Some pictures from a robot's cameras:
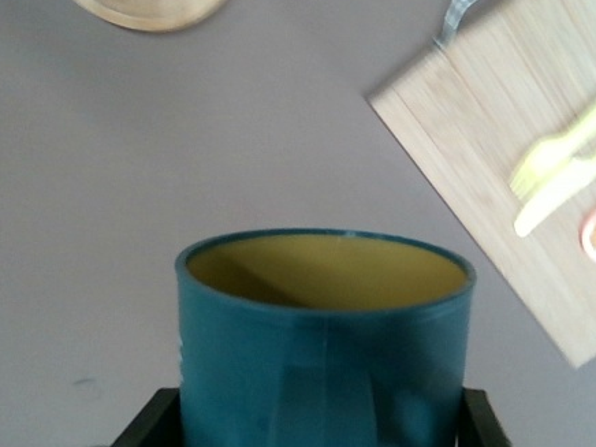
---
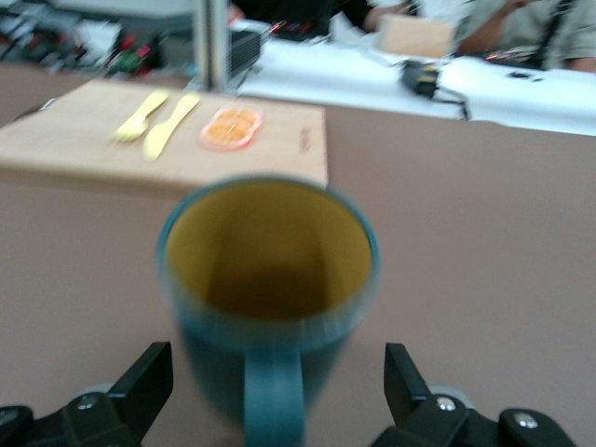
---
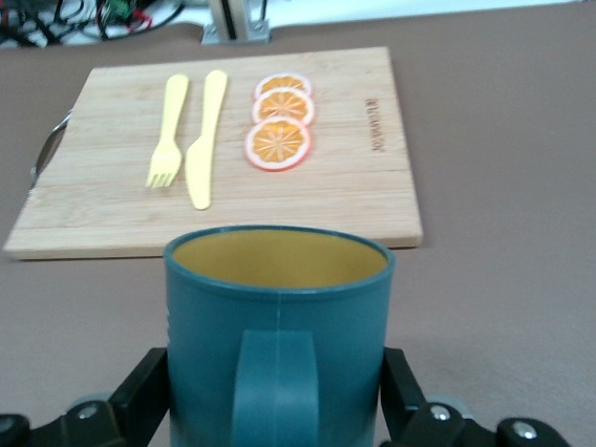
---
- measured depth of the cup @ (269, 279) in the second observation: 187 mm
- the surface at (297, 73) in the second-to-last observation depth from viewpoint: 716 mm
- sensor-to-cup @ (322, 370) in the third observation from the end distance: 103 mm
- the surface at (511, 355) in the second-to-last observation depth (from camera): 222 mm
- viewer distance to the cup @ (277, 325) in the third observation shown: 107 mm
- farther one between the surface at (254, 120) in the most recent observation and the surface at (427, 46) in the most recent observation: The surface at (427, 46) in the most recent observation
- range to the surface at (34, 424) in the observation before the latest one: 104 mm
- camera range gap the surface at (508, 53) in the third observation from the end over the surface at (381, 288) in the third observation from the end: 211 mm
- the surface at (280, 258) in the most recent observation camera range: 168 mm
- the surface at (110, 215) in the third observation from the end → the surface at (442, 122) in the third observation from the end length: 273 mm
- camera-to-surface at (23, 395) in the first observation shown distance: 507 mm
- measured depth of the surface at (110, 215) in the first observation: 442 mm
